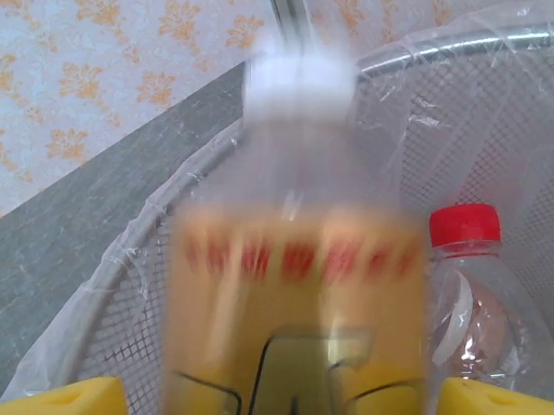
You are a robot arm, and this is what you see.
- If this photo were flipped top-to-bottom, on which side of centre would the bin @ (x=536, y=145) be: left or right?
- right
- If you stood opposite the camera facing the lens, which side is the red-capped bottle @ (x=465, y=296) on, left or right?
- left
